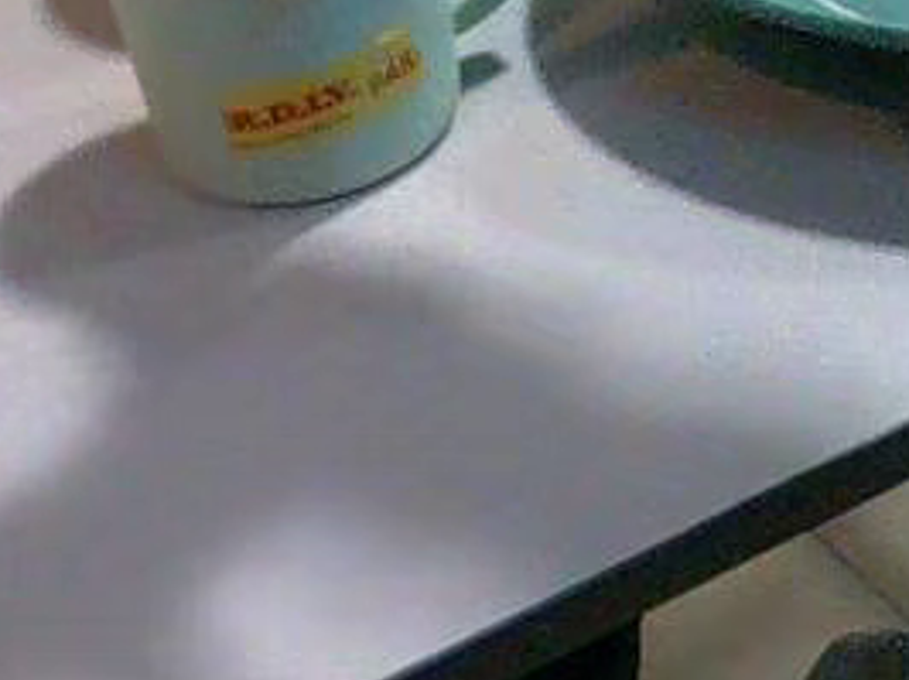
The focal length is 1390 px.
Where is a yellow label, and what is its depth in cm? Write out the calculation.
Position in the image: (271, 114)
Edge pixels: (229, 134), (420, 58)
Size in pixels = √((420 − 229)² + (134 − 58)²) = 206 px
Actual size ≈ 4.5 cm
Depth = focal length × actual size ÷ size in pixels = 1390 × 4.5 ÷ 206 = 30.4 cm
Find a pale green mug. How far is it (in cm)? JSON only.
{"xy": [295, 49], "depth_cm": 28.8}
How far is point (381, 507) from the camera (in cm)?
25.4
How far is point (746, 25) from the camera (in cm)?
32.0
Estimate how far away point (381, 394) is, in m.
0.27
